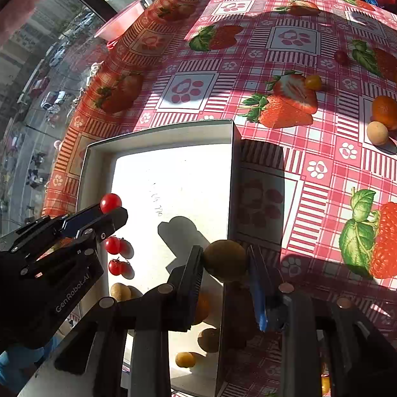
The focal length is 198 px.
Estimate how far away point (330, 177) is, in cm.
16.5
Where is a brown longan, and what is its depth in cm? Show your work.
Pixel: (226, 261)
Edges: (225, 239), (225, 282)
Span in the image = 282 - 239 = 43 px
Real span ~ 2.5 cm
Distance from the camera = focal length * real span / span in the image = 198 * 2.5 / 43 = 11.5 cm
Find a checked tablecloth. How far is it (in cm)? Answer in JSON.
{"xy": [325, 182], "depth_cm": 16.6}
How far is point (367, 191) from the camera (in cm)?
15.2
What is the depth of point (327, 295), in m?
0.150
